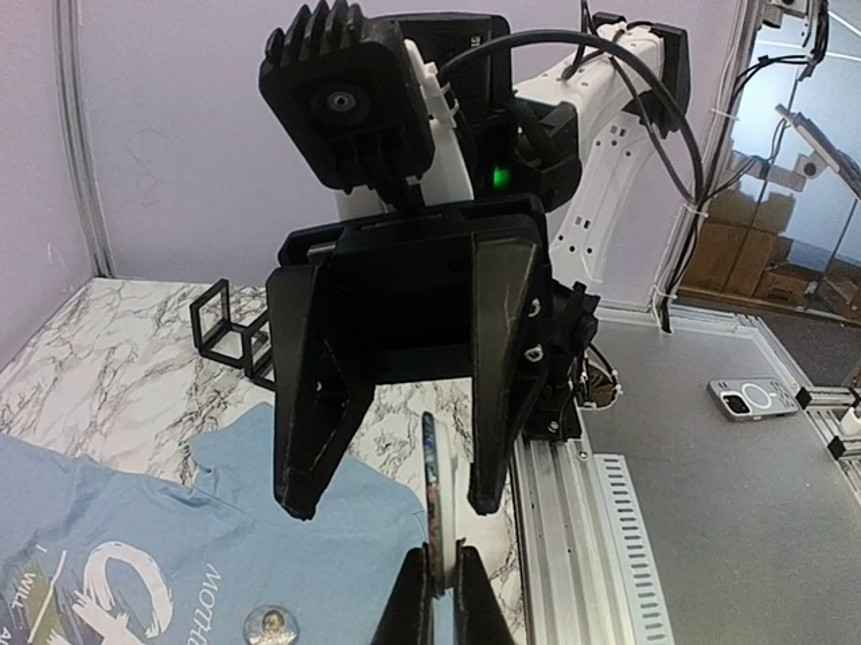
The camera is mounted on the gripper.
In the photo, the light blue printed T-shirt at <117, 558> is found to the left of the gripper.
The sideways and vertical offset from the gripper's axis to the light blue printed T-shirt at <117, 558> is 11.2 in to the left and 8.5 in down.
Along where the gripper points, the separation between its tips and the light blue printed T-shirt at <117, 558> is 4.8 in.
